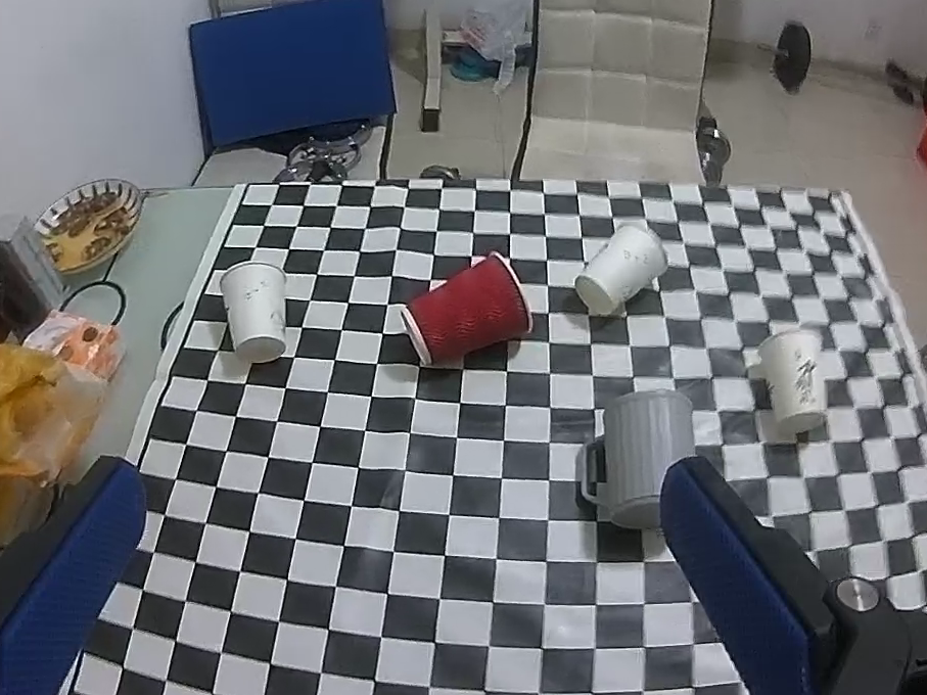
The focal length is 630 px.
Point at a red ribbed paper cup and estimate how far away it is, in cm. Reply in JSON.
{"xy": [476, 309], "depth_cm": 59.1}
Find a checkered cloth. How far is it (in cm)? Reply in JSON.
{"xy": [374, 586], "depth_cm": 48.3}
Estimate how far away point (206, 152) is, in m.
1.418
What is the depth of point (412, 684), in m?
0.422
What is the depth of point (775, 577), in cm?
7.5
